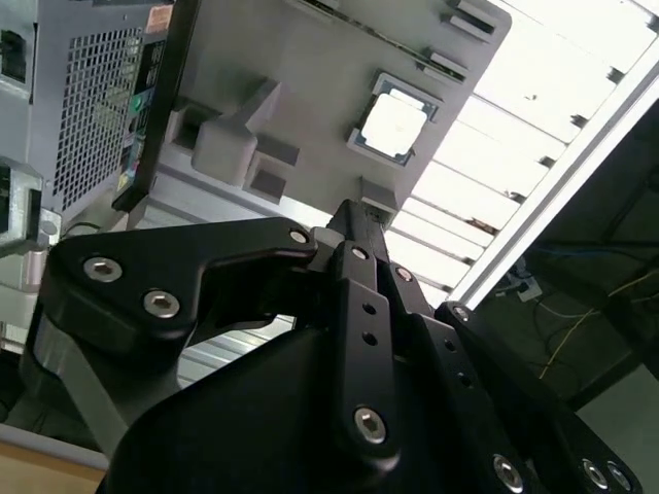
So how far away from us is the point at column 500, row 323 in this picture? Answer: Around 152.4 cm.
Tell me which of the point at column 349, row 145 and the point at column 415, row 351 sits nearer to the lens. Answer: The point at column 415, row 351.
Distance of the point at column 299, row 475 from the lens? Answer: Around 5.8 cm.
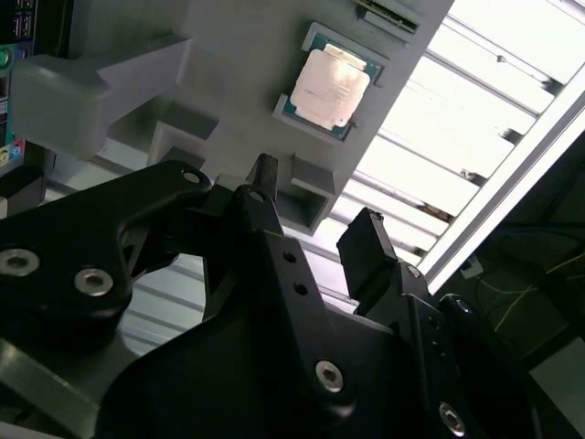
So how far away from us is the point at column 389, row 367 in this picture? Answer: Around 8.0 cm.
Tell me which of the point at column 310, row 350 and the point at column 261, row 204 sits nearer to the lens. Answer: The point at column 310, row 350.
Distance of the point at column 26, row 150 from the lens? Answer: Around 26.5 cm.
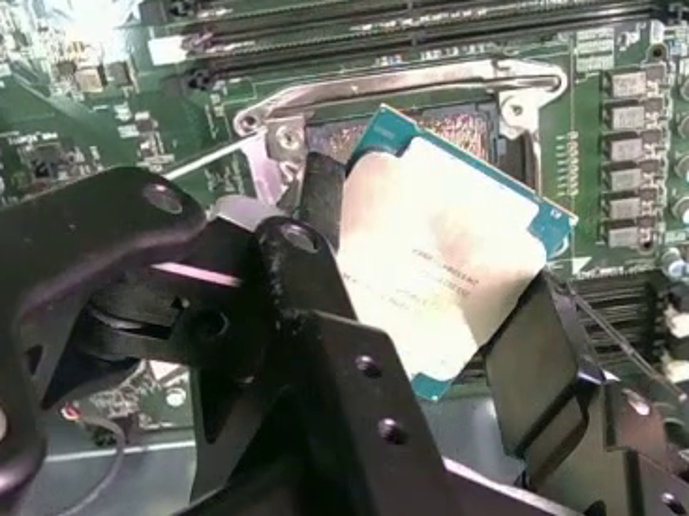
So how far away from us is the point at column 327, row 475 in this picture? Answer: Around 7.4 cm.
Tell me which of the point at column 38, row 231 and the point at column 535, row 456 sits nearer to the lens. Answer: The point at column 38, row 231.
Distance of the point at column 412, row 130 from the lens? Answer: Around 13.8 cm.
